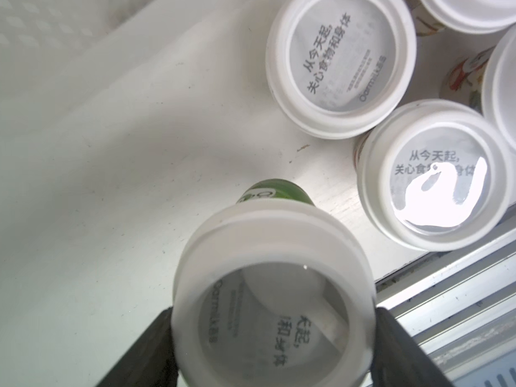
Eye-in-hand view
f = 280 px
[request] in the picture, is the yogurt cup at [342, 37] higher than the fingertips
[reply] Yes.
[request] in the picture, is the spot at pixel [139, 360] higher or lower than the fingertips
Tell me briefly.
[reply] In the picture, the spot at pixel [139, 360] appears lower than the fingertips.
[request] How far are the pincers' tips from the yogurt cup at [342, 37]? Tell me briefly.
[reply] About 11.9 cm straight-line.
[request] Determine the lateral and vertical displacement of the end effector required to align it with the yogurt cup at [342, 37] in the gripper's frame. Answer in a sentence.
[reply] You'd move 3.2 cm to the right and 7.7 cm up.
